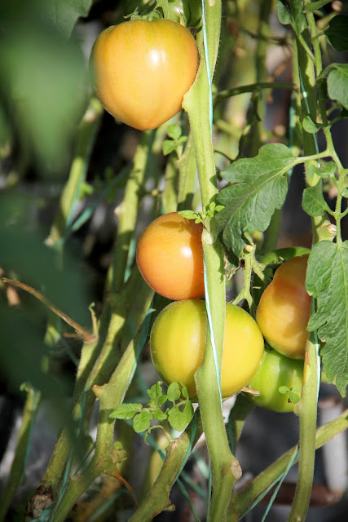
Relative to the camera, is the spot at 46,106 farther off than the orange tomato at 286,309? Answer yes or no.
No
The spot at 103,362 farther than the spot at 211,372 by?
15.1cm
What's the depth of the unripe tomato at 191,345 in this frame?
52.6cm
i need the depth for the green leaf at 253,194
49.0cm
is the spot at 278,320 closer than 20cm to the camera
Answer yes or no.
No
